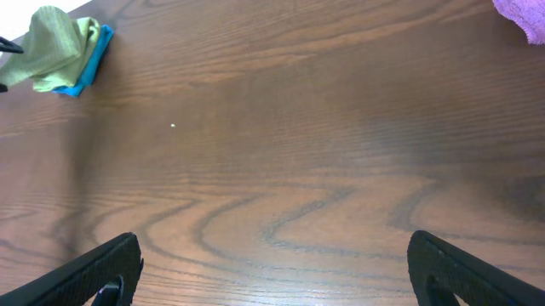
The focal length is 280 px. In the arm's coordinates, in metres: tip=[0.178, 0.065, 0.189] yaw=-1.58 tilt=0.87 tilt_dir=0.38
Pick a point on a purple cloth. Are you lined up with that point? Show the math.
Purple cloth: pixel (519, 14)
Where the gripper would land if lowered straight down: (357, 255)
Error right in the image ≈ 0.174 m
Error up in the image ≈ 0.216 m
Image right, in the arm's axes = (cos(yaw), sin(yaw)) = (cos(-1.58), sin(-1.58)) = (-0.009, -1.000)
Image up, in the arm's axes = (-sin(yaw), cos(yaw)) = (1.000, -0.009)
Move = error right × image right + error up × image up = 0.174 × (-0.009, -1.000) + 0.216 × (1.000, -0.009) = (0.214, -0.176) m
Goal = tip + move = (0.178, 0.065) + (0.214, -0.176) = (0.392, -0.111) m
Length of the move = √(0.214² + (-0.176)²) = 0.277 m
Lined up (within 0.02 m)? 0.277 ≥ 0.02, so no
